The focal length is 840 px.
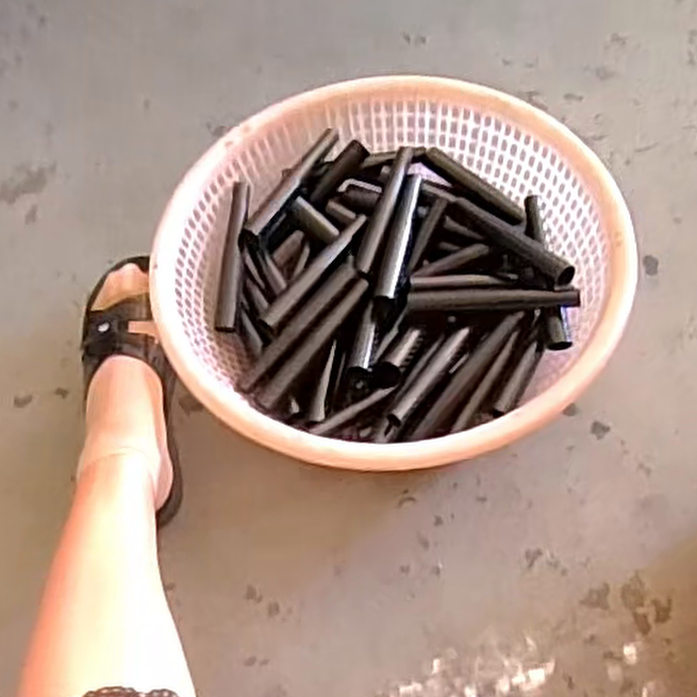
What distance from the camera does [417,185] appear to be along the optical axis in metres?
0.805

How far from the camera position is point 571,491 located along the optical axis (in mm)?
725

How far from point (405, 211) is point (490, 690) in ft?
1.381

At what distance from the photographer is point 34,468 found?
785 mm

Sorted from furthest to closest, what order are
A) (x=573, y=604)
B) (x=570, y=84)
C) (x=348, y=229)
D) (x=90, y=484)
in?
1. (x=570, y=84)
2. (x=348, y=229)
3. (x=573, y=604)
4. (x=90, y=484)

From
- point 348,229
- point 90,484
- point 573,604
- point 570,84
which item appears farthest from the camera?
point 570,84

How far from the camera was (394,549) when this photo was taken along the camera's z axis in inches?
27.97

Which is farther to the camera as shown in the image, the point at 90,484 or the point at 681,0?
the point at 681,0

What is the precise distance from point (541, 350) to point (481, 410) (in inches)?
3.05

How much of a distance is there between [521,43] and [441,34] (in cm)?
10.0

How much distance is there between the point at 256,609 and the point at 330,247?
13.07 inches

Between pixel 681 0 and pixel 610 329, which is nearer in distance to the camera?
pixel 610 329

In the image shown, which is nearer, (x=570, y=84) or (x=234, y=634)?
(x=234, y=634)

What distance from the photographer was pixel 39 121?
1.019m

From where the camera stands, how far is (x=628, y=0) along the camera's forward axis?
40.76 inches

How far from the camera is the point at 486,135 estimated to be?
0.832 metres

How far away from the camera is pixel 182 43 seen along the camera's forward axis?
3.475 feet

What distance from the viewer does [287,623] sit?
0.688m

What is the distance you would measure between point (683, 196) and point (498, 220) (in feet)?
0.736

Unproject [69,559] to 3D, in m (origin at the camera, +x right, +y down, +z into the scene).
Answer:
(-0.183, 0.139, 0.557)

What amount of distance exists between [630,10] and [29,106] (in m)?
0.747

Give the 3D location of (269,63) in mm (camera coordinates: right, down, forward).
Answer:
(-96, -349, 1031)

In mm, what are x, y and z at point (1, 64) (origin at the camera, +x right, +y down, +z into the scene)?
(-442, -362, 1081)
